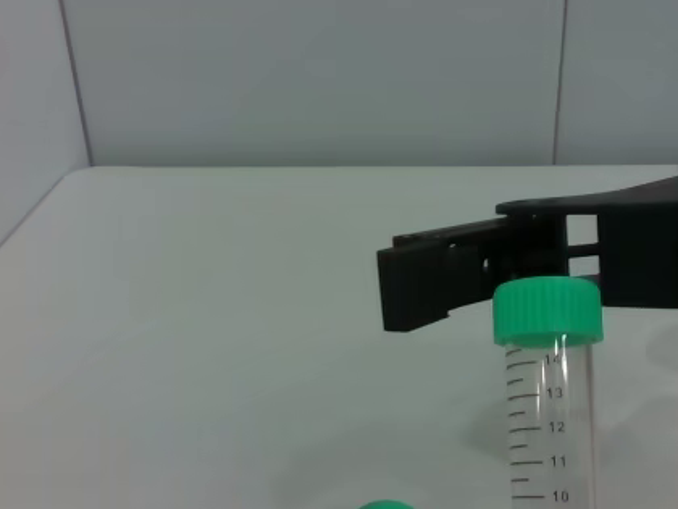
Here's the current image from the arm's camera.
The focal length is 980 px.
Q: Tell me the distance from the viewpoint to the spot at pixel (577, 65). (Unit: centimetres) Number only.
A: 76.4
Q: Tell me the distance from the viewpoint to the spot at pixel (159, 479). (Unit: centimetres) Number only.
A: 46.0
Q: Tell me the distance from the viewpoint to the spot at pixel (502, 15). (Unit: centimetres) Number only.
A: 74.9
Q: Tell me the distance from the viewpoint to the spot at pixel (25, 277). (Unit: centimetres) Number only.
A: 64.7
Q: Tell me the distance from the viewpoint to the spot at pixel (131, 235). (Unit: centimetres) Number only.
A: 69.9
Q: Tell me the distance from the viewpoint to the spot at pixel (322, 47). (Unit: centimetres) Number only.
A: 77.0
